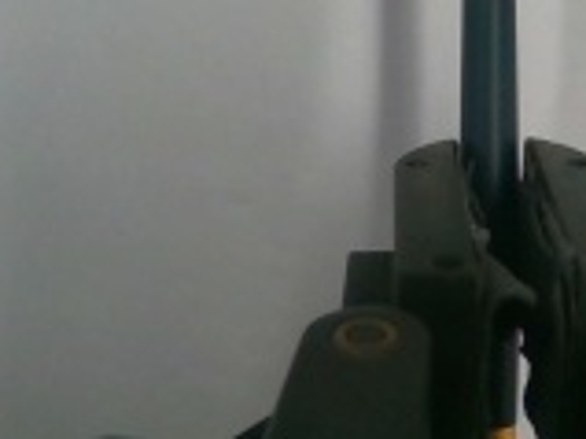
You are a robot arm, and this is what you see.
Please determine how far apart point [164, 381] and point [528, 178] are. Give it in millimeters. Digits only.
79

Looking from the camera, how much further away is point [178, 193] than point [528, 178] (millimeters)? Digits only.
51

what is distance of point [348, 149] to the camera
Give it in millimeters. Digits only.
143

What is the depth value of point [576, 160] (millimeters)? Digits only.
94

